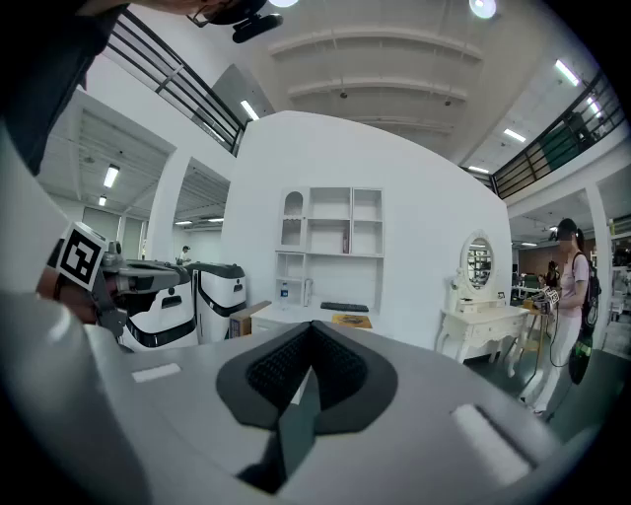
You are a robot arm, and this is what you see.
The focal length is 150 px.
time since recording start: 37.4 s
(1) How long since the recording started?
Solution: It's been 37.4 s since the recording started.
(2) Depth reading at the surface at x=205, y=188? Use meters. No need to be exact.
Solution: roughly 2.4 meters
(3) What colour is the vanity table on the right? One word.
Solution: White
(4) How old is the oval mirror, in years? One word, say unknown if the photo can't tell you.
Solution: Unknown
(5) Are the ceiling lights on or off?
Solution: The ceiling lights are on.
